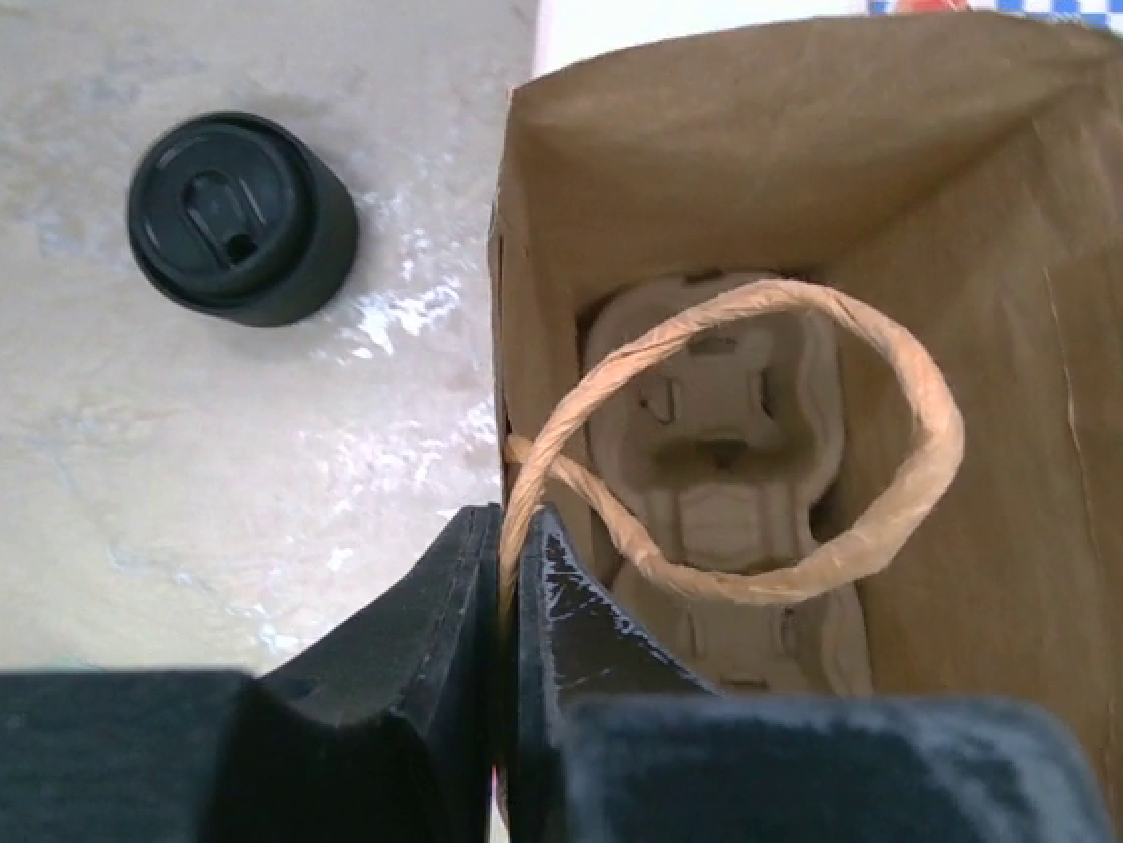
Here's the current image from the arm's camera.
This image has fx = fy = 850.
**Find the distance between the small black lid at [220, 190] and the camera. No need to be exact. Tell me briefly.**
357 millimeters.

**For a two-finger grasp, how wide is the small black lid at [220, 190]? No need to be exact. Tell me briefly.**
Something like 80 millimeters.

